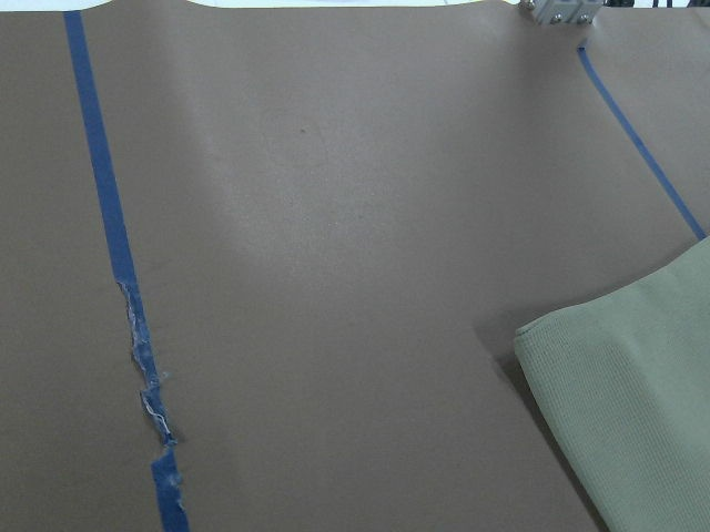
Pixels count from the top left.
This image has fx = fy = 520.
### How far is the spot at pixel [653, 257] from where the picture was taken in cm? No need to be exact.
36 centimetres

### For my depth test, please say which of the spot at pixel [297, 430] and the spot at pixel [632, 365] is the farther object.
The spot at pixel [632, 365]

### If you stretched a string from the spot at pixel [232, 400] straight to the spot at pixel [501, 24], how long would it be in cm? No need to be exact.
39 centimetres

### Distance of the spot at pixel [261, 481] from the lens in cm? No need to be exact.
23 centimetres

